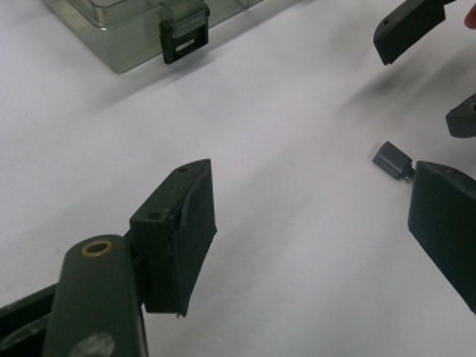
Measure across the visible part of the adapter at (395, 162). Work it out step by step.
Actual size ≈ 1.4 cm
Edges: (387, 173), (402, 153)
Size in the image = √((402 − 387)² + (173 − 153)²) = 25 px
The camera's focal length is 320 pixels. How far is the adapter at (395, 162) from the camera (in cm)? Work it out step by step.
Distance from the camera = focal length × actual size ÷ size in the image = 320 × 1.4 ÷ 25 = 17.9 cm
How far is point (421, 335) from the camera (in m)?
0.147
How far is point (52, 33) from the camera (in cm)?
16.4
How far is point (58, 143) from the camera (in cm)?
14.2
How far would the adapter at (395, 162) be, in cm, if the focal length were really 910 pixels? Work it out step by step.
Distance from the camera = focal length × actual size ÷ size in the image = 910 × 1.4 ÷ 25 = 51.0 cm
